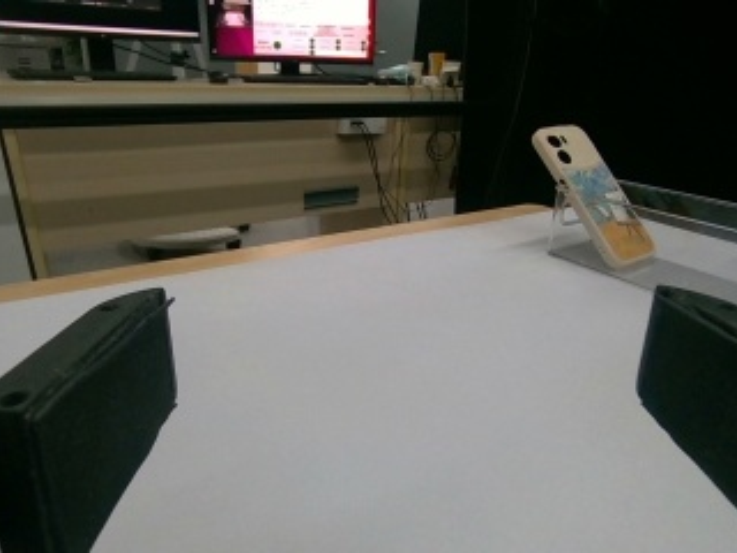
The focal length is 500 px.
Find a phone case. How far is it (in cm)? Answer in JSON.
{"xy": [579, 169], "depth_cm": 52.6}
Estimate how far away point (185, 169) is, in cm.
145.3
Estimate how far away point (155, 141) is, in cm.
138.3
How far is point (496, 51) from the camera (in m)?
1.454
